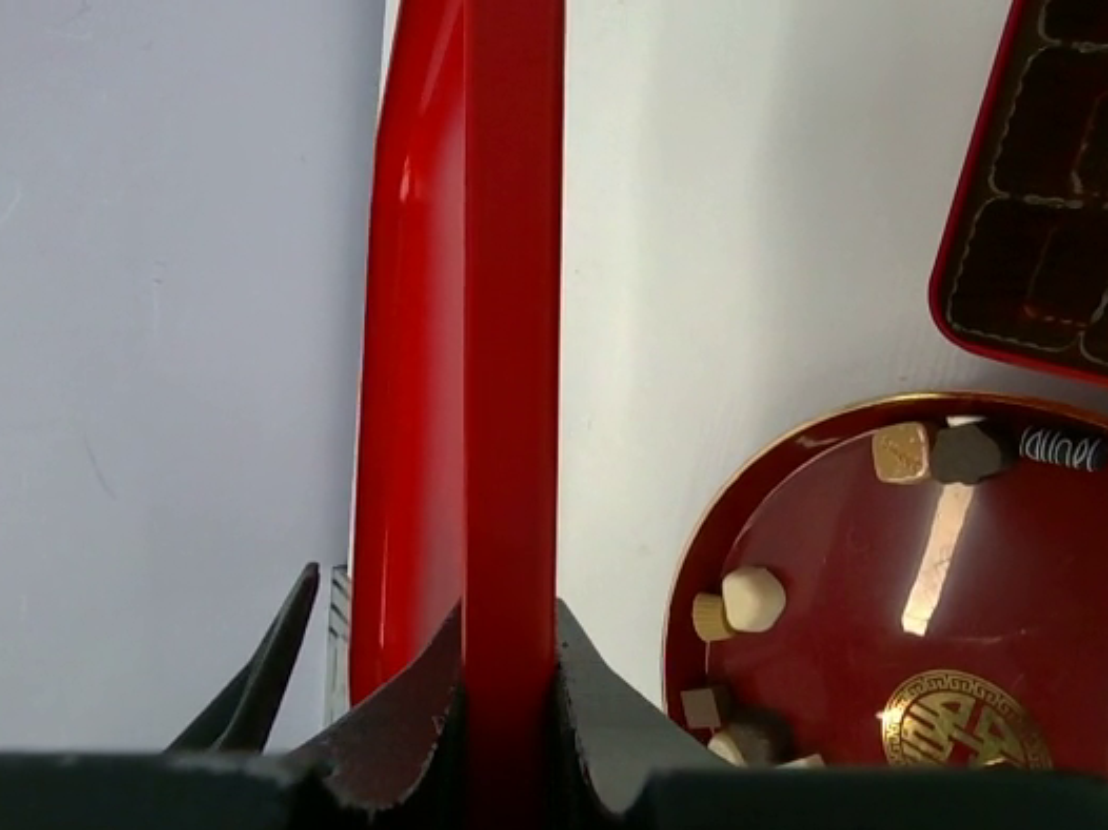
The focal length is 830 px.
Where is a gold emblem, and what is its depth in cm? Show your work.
Position in the image: (948, 717)
Endpoints: (881, 715), (1033, 720)
Apparent size = √((1033 - 881)² + (720 - 715)²) = 152 px
True size ≈ 6.2 cm
Depth = focal length × true size / apparent size = 830 × 6.2 / 152 = 33.9 cm
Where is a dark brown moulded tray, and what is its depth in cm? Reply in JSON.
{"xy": [1064, 272], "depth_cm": 27.2}
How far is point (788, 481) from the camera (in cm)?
39.1
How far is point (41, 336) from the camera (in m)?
0.619
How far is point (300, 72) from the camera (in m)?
0.646
